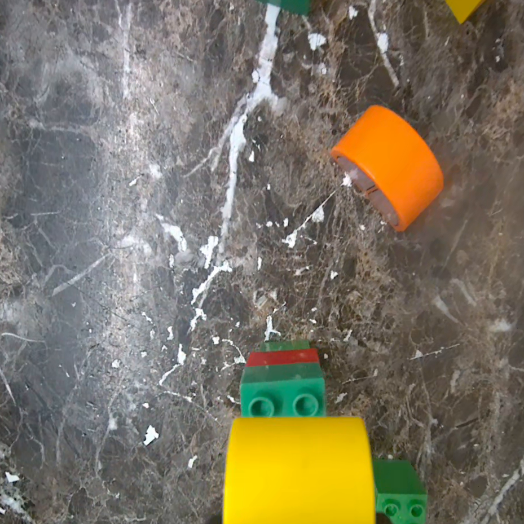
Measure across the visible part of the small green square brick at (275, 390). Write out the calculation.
Actual size ≈ 3.1 cm
Edge pixels: (240, 392), (324, 389)
Size in pixels = √((324 - 240)² + (392 - 389)²) = 84 px
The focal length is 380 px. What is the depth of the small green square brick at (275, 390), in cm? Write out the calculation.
Depth = focal length · actual size / size in pixels = 380 · 3.1 / 84 = 14.0 cm
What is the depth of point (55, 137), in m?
0.227
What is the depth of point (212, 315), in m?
0.250
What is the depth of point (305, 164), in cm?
23.4
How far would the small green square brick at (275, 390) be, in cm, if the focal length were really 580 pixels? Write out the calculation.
Depth = focal length · actual size / size in pixels = 580 · 3.1 / 84 = 21.4 cm
